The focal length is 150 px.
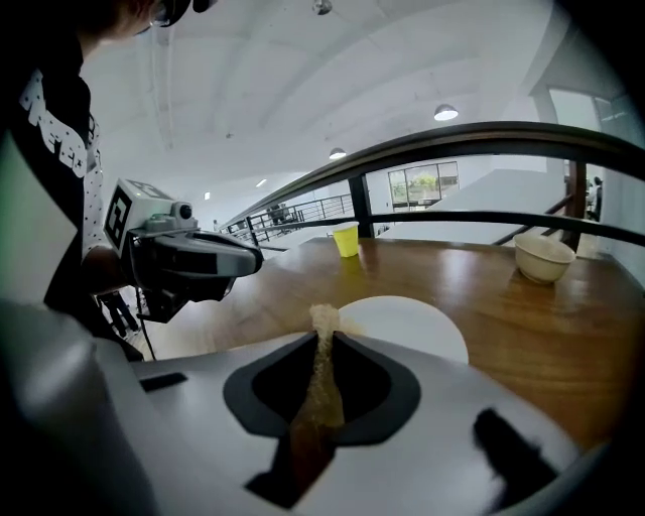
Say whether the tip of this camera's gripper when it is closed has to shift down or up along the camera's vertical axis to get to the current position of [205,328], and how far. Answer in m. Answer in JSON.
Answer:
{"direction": "down", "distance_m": 0.081}

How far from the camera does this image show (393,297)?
0.626ft

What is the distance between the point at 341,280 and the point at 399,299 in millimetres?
125

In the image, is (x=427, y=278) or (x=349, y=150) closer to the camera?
(x=427, y=278)

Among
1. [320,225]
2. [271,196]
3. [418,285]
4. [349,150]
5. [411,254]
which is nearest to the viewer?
[418,285]

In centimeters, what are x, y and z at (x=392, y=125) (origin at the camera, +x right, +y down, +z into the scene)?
(200.7, -405.4, 355.5)

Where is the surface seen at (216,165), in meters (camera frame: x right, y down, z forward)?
(-2.947, -2.446, 3.139)

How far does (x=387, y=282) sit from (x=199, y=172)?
5024 millimetres

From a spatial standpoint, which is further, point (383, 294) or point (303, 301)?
point (303, 301)

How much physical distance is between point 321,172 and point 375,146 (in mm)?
252

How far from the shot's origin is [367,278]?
0.273 m

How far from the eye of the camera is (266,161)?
393.9cm

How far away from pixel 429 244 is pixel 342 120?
5.221m

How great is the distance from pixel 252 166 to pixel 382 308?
16.357 ft

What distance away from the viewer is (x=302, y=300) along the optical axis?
25.5 cm

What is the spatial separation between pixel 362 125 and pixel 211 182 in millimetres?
4824

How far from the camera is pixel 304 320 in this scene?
0.679 ft

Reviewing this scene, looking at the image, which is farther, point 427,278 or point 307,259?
point 307,259

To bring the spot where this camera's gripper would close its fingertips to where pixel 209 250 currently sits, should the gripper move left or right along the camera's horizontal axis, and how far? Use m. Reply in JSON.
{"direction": "left", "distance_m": 0.098}

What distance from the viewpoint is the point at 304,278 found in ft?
1.092

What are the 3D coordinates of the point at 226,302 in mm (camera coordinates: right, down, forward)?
(-232, 104, 304)

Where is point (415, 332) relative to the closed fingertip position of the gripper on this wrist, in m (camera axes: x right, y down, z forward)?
(0.099, 0.025, 0.029)

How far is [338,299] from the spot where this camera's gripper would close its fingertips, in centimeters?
13.3

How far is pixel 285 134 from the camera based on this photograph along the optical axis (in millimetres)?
3914

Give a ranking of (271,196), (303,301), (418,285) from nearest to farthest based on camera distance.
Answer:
(418,285) → (303,301) → (271,196)

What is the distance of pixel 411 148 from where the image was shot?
0.335m

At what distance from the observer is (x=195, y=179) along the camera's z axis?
310.1cm
